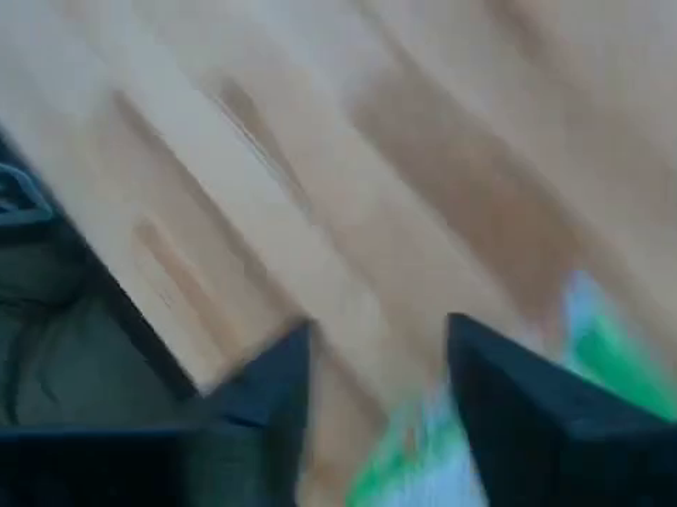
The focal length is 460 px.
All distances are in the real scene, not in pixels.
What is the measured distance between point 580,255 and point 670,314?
42 millimetres

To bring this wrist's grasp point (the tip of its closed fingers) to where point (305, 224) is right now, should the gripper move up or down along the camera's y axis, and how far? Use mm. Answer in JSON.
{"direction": "up", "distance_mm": 34}

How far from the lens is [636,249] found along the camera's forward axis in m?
0.188

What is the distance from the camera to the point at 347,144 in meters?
0.228

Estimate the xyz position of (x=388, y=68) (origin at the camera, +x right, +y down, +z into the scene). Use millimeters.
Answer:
(24, -88, 216)

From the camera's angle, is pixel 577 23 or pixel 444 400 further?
pixel 444 400

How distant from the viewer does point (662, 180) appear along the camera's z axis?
181mm

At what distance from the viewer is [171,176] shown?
272 millimetres

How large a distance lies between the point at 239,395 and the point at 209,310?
0.717 feet

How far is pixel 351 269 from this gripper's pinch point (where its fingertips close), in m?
0.128

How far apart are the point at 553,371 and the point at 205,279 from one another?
228 mm

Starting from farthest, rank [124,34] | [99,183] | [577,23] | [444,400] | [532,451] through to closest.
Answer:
[99,183]
[124,34]
[444,400]
[577,23]
[532,451]

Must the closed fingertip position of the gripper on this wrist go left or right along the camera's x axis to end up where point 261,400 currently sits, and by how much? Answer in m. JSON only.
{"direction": "left", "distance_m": 0.023}

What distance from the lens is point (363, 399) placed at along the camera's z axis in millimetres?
244

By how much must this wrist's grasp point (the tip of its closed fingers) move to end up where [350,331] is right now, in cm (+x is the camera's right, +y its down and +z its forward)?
(-0.5, 2.3, 13.3)

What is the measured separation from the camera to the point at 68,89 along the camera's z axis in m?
0.292

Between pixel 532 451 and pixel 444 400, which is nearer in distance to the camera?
pixel 532 451

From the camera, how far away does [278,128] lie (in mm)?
241

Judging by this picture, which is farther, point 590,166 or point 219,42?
point 219,42

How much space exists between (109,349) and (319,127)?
8.68 inches

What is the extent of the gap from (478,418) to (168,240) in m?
0.236

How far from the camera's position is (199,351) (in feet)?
0.924

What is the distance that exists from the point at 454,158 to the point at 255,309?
136 millimetres

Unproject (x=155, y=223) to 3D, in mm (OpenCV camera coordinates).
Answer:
(-112, -19, 281)

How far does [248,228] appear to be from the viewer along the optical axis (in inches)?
10.08

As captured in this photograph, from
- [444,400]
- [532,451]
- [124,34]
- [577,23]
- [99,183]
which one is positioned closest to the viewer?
[532,451]

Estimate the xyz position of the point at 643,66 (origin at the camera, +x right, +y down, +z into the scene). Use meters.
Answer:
(0.121, -0.074, 0.178)
